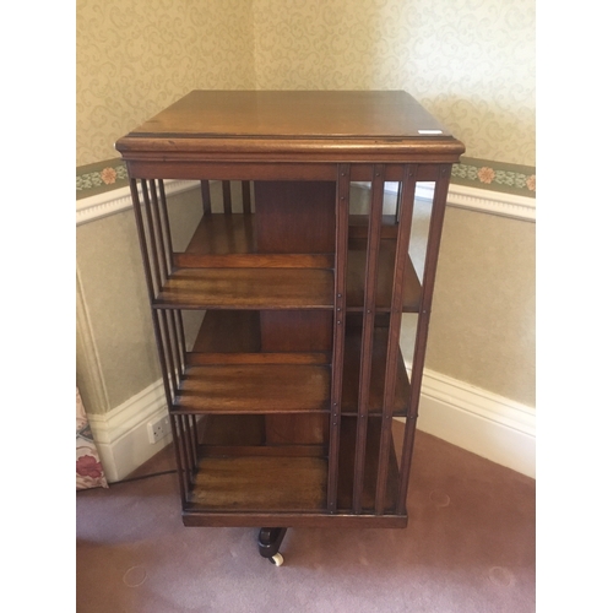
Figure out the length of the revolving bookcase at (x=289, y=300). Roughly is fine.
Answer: Estimated 1.3 metres.
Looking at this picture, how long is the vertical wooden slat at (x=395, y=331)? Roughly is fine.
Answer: Somewhere around 0.9 metres.
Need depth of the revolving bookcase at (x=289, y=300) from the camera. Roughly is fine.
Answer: Close to 2.1 metres.
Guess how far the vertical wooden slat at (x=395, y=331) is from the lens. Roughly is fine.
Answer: Roughly 2.2 metres.
